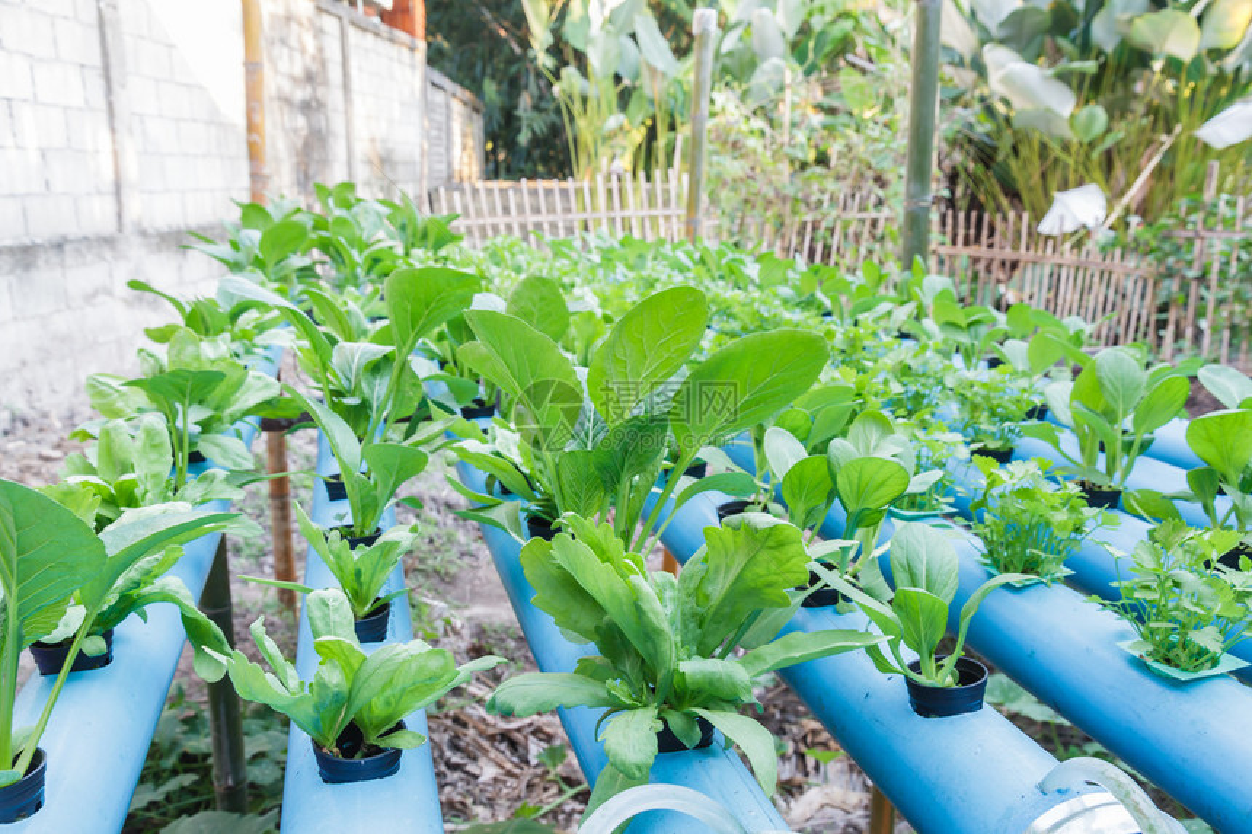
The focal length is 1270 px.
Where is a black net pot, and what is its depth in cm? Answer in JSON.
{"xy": [355, 766], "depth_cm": 78.5}
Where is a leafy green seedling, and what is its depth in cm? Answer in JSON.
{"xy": [351, 680], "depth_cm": 79.1}
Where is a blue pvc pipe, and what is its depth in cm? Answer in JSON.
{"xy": [417, 763], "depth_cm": 81.9}
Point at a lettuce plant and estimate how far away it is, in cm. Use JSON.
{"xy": [668, 639], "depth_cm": 79.0}
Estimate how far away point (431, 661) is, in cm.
79.5
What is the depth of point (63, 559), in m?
0.74
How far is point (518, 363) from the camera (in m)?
0.95
